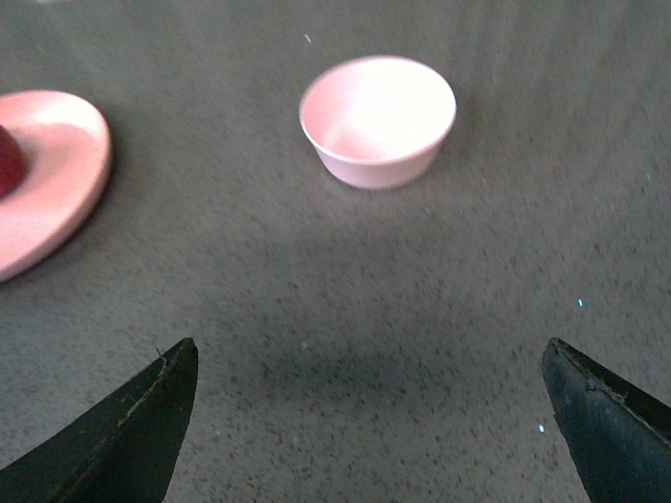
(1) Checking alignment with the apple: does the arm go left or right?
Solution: Left
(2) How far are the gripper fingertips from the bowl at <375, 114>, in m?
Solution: 0.320 m
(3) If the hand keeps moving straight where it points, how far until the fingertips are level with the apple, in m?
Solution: 0.287 m
